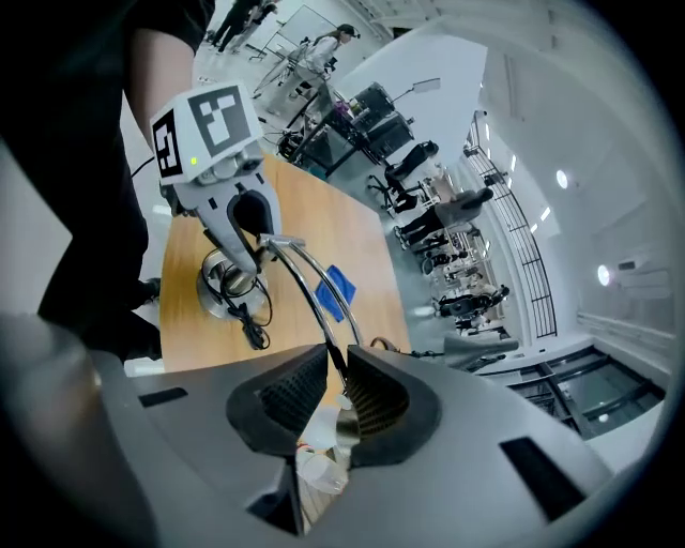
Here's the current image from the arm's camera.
Q: Next, the distance between the spot at (439, 318) and the spot at (276, 139).
A) 4464 millimetres B) 7538 millimetres
A: A
Q: Guess how far the spot at (450, 336) is from the lens.
A) 444 millimetres B) 848 millimetres C) 1622 millimetres D) 232 millimetres
A: A
Q: Give me the direct distance from the spot at (258, 292) to the spot at (450, 336).
A) 577 millimetres B) 289 millimetres C) 1154 millimetres
A: A
Q: Distance of the spot at (439, 318) from camera < 6400 millimetres?
A) Yes B) No
A: A
Q: For this image, determine the depth of the spot at (304, 265).
A) 490 millimetres B) 873 millimetres C) 275 millimetres
A: A
Q: If you stretched a string from the spot at (217, 277) straight to the spot at (224, 248), how long would it be?
A) 129 millimetres B) 199 millimetres
A: B
